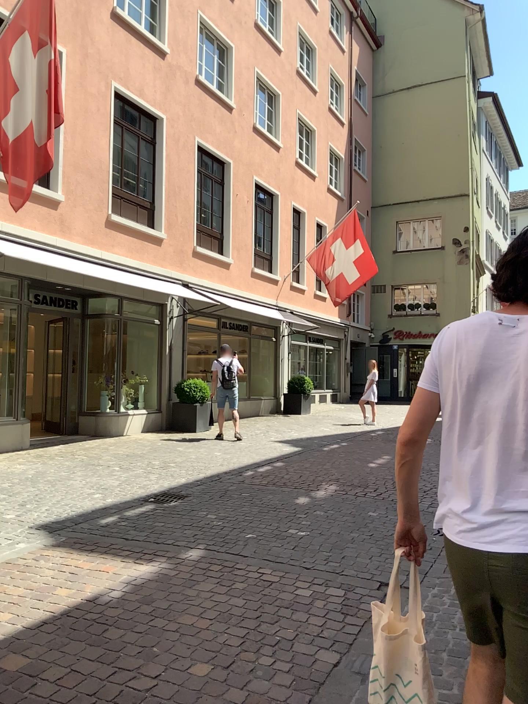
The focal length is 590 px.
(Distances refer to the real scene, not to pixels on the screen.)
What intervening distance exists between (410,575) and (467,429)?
54 centimetres

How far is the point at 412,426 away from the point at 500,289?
43 centimetres

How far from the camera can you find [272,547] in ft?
14.5

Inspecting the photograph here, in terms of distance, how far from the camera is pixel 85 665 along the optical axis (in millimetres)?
2654

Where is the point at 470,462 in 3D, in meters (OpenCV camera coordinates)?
(0.51, 0.28, 1.45)

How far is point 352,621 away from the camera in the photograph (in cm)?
324

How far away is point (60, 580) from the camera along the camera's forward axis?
143 inches

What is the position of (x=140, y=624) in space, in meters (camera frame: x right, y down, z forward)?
(-0.65, 1.44, 3.08)

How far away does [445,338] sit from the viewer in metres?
1.53

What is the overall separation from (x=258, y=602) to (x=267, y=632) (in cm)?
37

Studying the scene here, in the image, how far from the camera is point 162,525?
4918 mm

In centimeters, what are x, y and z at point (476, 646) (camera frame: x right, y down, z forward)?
(56, 78, 155)

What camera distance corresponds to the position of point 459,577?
4.76 ft

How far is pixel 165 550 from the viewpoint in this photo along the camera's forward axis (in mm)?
4281

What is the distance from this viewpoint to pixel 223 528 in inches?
191
